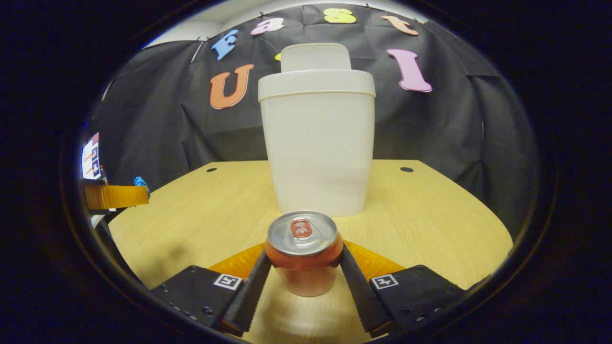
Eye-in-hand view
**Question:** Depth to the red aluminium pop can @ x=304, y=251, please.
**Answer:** about 10.0 cm

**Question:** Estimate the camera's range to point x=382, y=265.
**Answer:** about 8.4 cm

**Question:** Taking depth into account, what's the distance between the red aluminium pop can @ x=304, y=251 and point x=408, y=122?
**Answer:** about 69.9 cm

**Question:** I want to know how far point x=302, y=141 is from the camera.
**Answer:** about 24.1 cm

